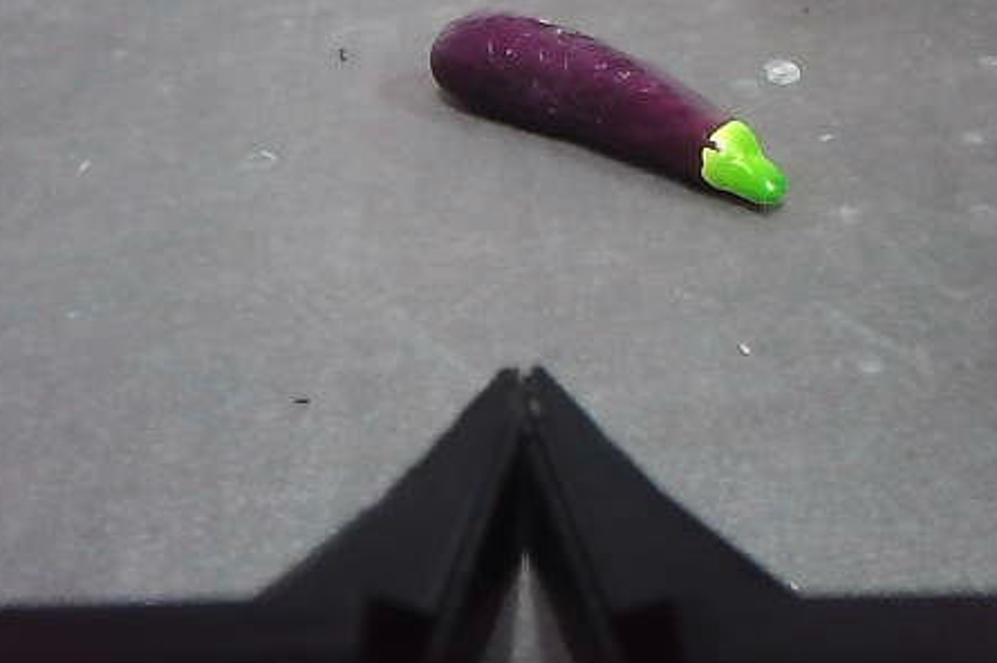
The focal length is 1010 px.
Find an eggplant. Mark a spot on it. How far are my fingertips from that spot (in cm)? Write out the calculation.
Where the fingertips would meet: pixel (529, 440), depth ≈ 12.3 cm
Eggplant: pixel (599, 97), depth ≈ 38.8 cm
Ahead = object depth − fingertip depth = 38.8 − 12.3 = 26.5 cm
Right of the fingertips ≈ 2.9 cm
Down from the fingertips ≈ -6.7 cm
Straight-line distance = √(ahead² + right² + down²) = √(26.5² + 2.9² + (-6.7)²) = 27.5 cm
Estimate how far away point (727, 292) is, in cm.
32.8
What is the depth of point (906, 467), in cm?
26.5
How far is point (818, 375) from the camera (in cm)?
29.5
